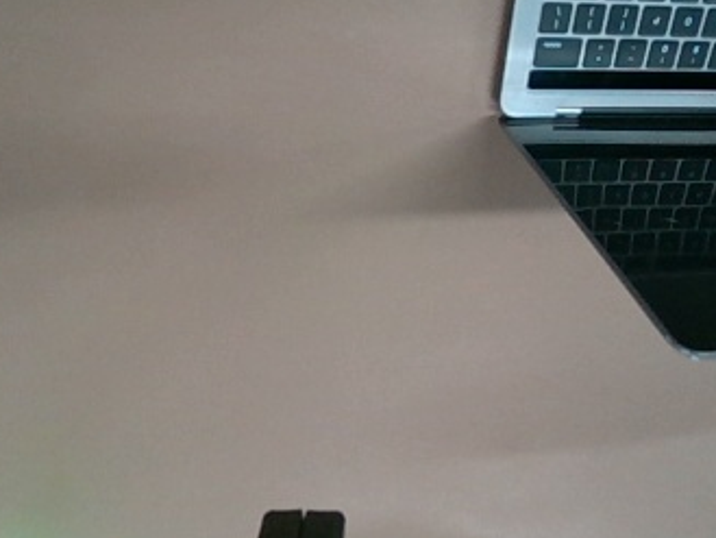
(1) So how far away from us is the spot at pixel 175,194 in this picture?
Solution: ~45.1cm.
(2) Depth to the spot at pixel 482,3, please.
Solution: ~42.7cm.
(3) Tell me the distance from the viewpoint to the spot at pixel 251,428.
Solution: ~55.1cm.
(4) Estimate depth: the spot at pixel 414,127.
Solution: ~45.7cm.
